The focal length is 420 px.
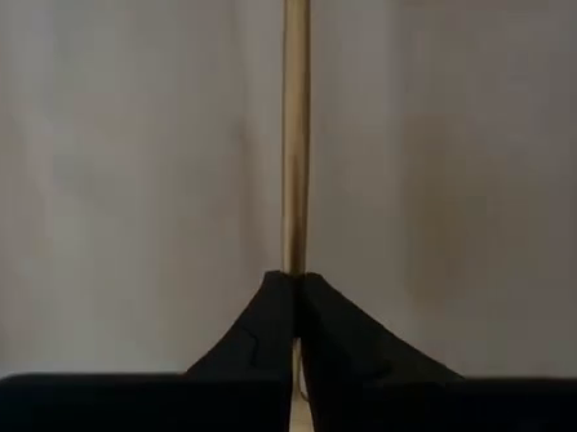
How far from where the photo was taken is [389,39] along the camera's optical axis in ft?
0.431

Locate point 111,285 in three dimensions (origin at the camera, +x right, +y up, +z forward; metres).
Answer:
(-0.071, -0.028, 0.162)

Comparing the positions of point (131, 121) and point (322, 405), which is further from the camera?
point (131, 121)

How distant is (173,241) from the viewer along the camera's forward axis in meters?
0.154

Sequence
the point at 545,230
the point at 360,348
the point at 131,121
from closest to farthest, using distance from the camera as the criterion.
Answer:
the point at 360,348, the point at 545,230, the point at 131,121

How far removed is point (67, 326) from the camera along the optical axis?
0.168 metres

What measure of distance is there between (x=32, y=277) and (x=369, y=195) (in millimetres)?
142

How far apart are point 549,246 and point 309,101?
86 millimetres

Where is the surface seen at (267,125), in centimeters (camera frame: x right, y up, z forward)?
(-0.7, 3.1, 14.2)

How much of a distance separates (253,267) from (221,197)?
2.7 centimetres

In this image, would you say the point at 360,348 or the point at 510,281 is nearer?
the point at 360,348

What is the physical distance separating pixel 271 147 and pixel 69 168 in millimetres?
83

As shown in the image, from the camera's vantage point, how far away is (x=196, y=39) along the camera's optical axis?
0.471 feet

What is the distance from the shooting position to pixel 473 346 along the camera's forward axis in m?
0.136

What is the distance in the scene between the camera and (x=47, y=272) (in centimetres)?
16.8

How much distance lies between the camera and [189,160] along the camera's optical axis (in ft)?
0.489

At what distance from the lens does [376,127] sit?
5.32 inches

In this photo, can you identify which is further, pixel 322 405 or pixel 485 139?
pixel 485 139

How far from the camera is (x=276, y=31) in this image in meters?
0.138

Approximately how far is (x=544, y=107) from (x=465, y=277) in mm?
55

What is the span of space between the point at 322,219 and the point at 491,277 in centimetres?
5.6

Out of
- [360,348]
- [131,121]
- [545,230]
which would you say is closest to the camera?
[360,348]

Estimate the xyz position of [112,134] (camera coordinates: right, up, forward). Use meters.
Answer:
(-0.066, 0.031, 0.154)
